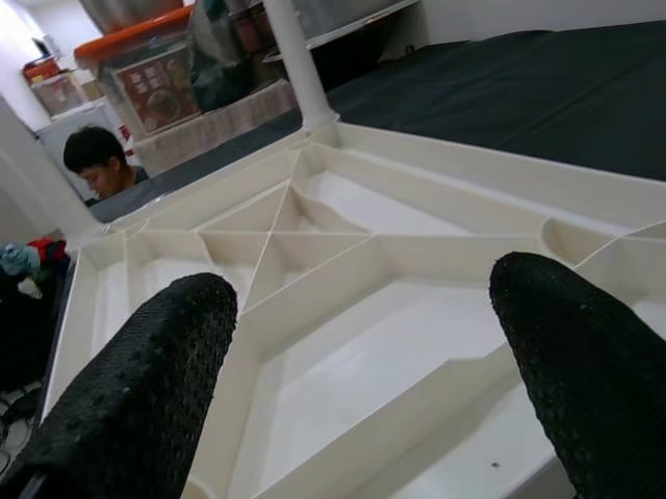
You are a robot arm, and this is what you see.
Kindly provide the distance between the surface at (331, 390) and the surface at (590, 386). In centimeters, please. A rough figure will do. Roughly 17 cm.
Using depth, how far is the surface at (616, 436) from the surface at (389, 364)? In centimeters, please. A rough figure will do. Approximately 16 cm.
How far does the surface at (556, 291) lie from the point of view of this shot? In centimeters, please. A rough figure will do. That's 8 cm.
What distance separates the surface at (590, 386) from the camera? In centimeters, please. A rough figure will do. Depth: 7 cm.
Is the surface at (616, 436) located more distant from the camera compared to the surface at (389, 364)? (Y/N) N
